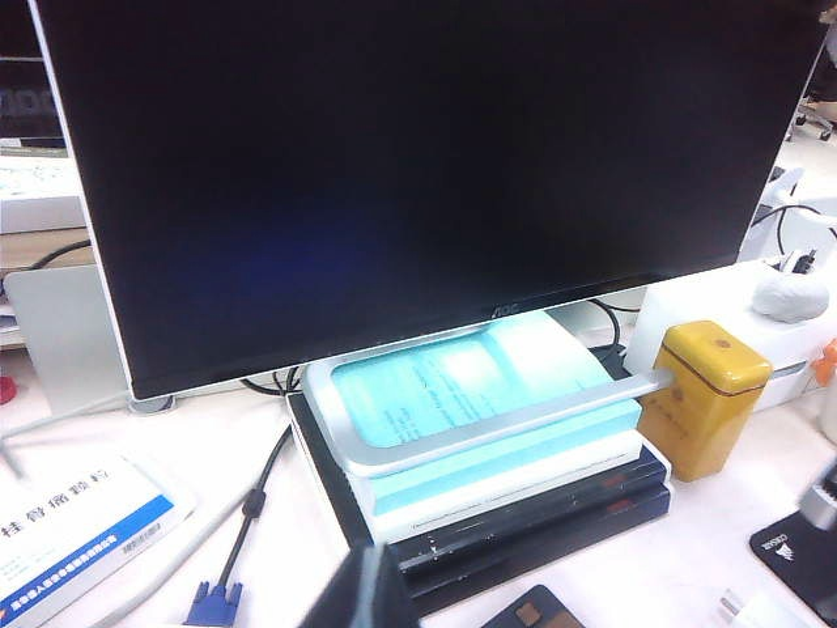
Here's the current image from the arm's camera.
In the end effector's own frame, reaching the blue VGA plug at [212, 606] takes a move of 14.9 cm to the left, 31.1 cm down and 20.8 cm forward.
